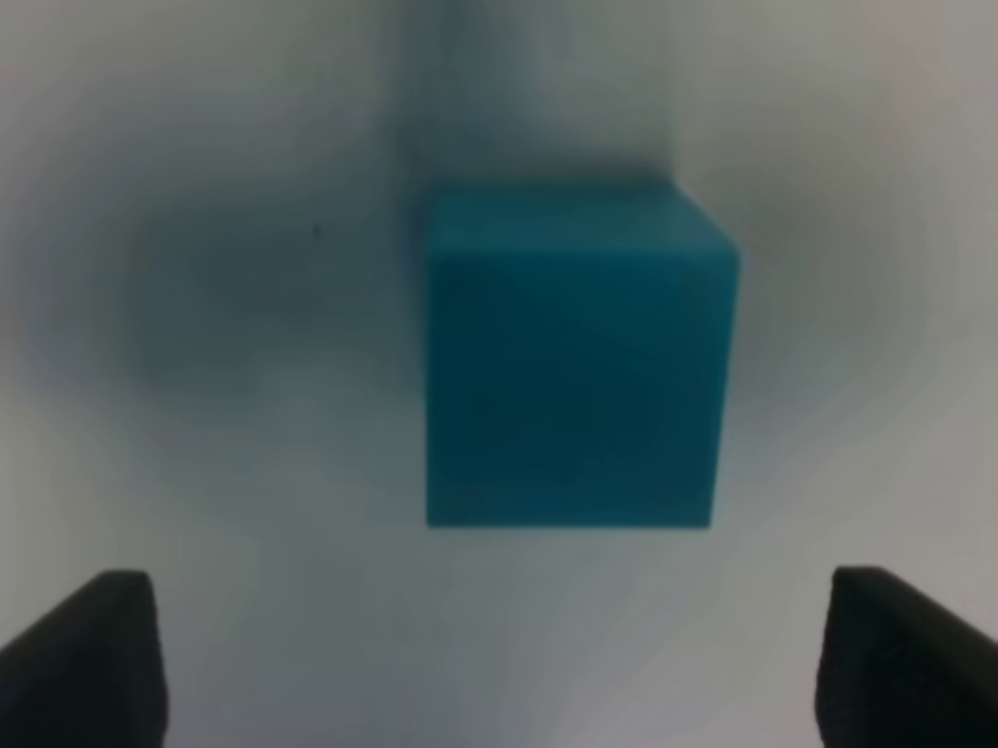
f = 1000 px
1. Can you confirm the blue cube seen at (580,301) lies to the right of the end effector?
yes
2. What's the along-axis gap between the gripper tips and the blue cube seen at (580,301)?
2.4 centimeters
